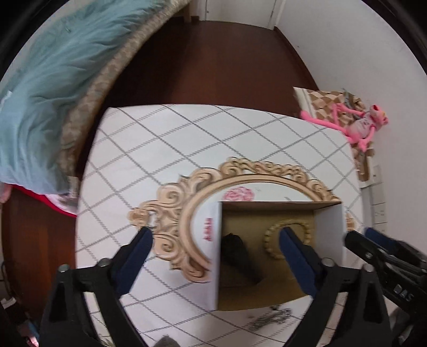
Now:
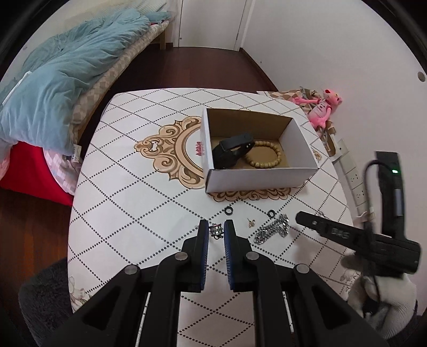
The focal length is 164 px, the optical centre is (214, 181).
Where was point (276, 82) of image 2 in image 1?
[314, 73]
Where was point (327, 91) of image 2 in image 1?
[375, 107]
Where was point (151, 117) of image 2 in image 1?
[150, 166]
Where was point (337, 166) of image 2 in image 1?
[366, 193]
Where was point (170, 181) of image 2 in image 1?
[171, 270]
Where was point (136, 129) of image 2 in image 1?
[130, 186]
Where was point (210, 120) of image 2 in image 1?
[226, 206]
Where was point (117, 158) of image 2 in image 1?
[111, 229]
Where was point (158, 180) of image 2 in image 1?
[158, 266]
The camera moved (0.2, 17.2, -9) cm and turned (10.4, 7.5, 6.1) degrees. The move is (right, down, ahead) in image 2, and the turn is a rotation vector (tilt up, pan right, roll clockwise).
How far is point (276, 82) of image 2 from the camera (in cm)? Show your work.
Same point in image 1: (314, 73)
Lens distortion: too large to triangulate
Estimated depth ≈ 121.6 cm
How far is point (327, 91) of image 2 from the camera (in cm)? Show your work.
Same point in image 1: (375, 107)
Lens distortion: too large to triangulate
Estimated depth ≈ 61.9 cm
